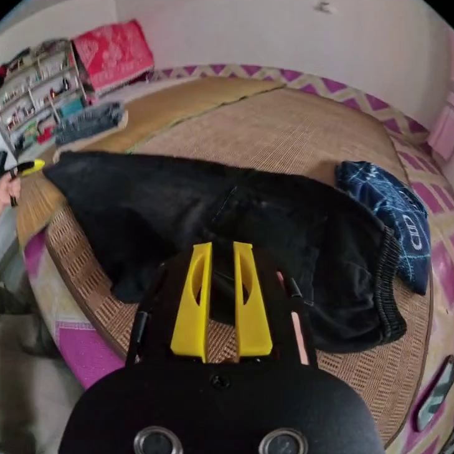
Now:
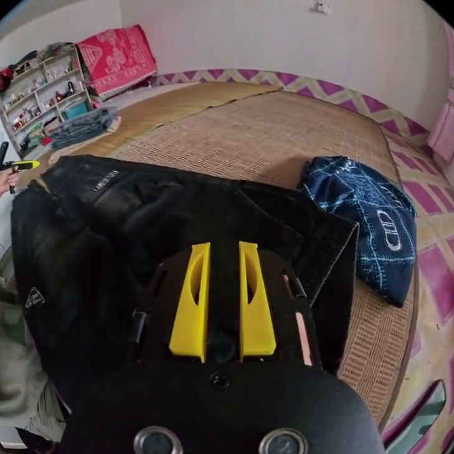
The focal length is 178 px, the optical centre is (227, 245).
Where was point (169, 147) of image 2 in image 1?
[198, 145]
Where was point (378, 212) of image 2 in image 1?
[404, 217]
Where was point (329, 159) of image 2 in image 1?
[356, 164]
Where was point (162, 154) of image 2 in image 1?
[193, 152]
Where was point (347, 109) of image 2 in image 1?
[350, 107]
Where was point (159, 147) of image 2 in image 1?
[186, 145]
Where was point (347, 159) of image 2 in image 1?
[370, 165]
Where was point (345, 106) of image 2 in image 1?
[348, 104]
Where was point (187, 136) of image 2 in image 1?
[213, 134]
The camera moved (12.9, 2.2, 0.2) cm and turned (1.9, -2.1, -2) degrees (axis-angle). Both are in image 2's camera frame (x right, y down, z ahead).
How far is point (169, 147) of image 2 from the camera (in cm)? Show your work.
Same point in image 1: (198, 145)
Lens distortion: too large to triangulate
Depth by eye ≈ 51.8 cm
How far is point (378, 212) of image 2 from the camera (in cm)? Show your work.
Same point in image 1: (404, 217)
Lens distortion: too large to triangulate
Depth by eye ≈ 27.5 cm
